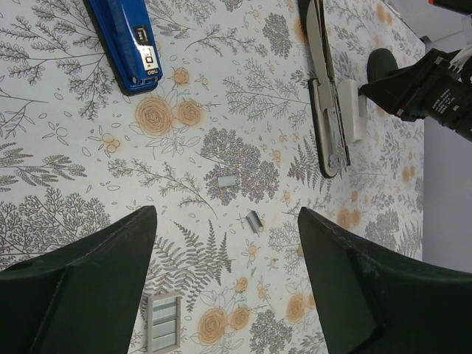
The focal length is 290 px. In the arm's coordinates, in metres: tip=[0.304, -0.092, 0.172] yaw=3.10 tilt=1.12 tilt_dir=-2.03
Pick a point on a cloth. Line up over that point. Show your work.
Cloth: at (198, 286)
Where the gripper would land: (123, 210)
Gap right in the picture ≈ 0.086 m
Gap up in the picture ≈ -0.084 m
Picture right, in the arm's axes = (cos(yaw), sin(yaw)) = (cos(3.10), sin(3.10)) = (-0.999, 0.042)
Picture up, in the arm's axes = (-sin(yaw), cos(yaw)) = (-0.042, -0.999)
Move = gap right × picture right + gap up × picture up = 0.086 × (-0.999, 0.042) + (-0.084) × (-0.042, -0.999) = (-0.082, 0.088) m
Target = tip + move = (0.304, -0.092) + (-0.082, 0.088) = (0.222, -0.004) m
Distance to move = √((-0.082)² + 0.088²) = 0.120 m
Lined up already (within 0.02 m)? 0.120 ≥ 0.02, so no
